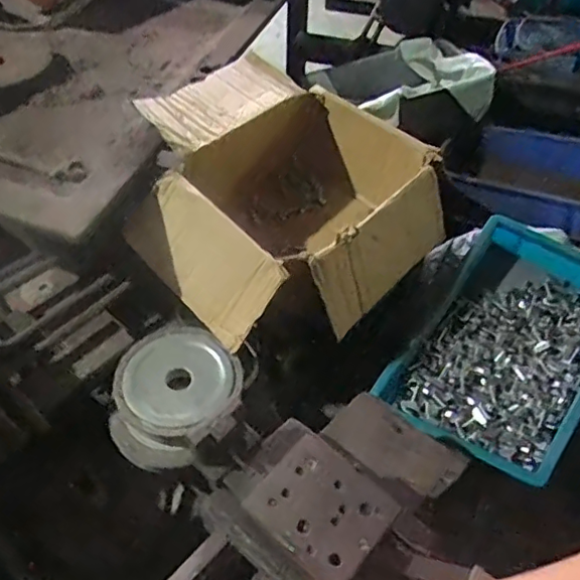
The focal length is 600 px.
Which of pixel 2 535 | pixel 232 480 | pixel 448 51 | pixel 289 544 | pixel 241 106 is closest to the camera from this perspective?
pixel 289 544

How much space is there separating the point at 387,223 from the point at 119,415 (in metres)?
0.449

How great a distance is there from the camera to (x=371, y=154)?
1.025 metres

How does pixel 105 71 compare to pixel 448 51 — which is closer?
pixel 105 71

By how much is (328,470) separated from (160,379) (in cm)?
31.0

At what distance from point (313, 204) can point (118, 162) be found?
333 millimetres

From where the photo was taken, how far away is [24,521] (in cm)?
71.9

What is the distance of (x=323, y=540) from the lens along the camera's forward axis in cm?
51.6

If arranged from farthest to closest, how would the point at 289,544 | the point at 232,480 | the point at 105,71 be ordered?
the point at 105,71
the point at 232,480
the point at 289,544

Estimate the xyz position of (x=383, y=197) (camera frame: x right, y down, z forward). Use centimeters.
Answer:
(17.0, -16.8, 109.5)

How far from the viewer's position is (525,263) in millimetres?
970

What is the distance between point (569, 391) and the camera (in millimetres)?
828

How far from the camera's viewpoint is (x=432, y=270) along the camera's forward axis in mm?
1018

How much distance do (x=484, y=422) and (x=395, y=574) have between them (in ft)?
1.114

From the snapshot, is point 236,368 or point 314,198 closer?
point 236,368

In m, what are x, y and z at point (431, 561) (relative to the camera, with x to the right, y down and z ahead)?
(0.129, 0.247, 0.546)

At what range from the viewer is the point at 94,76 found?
1053 mm

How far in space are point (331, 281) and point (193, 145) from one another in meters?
0.297

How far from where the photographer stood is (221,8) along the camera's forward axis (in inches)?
45.91

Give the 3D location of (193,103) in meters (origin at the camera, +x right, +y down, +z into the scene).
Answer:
(-0.156, -0.304, 0.975)

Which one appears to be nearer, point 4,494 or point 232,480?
point 232,480

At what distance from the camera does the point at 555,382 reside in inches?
33.03

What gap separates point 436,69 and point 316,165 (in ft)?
1.696
